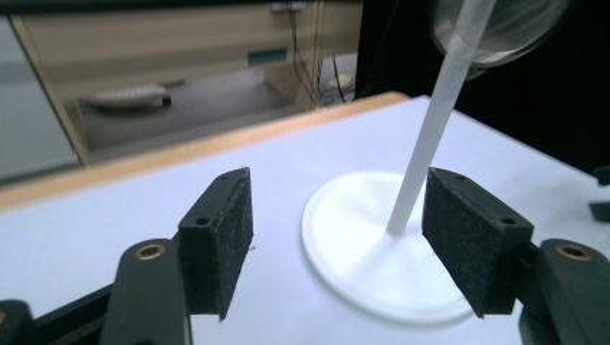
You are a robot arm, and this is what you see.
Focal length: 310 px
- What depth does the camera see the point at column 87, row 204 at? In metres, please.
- approx. 0.362 metres
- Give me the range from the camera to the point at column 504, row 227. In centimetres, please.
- approx. 6.7 centimetres
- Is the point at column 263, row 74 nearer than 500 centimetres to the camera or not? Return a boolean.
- true
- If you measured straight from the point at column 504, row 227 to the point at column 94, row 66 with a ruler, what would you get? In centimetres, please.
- approx. 150.4 centimetres
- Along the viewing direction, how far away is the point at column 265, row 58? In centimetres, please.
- approx. 158.4 centimetres
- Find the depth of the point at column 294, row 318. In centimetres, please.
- approx. 27.0 centimetres
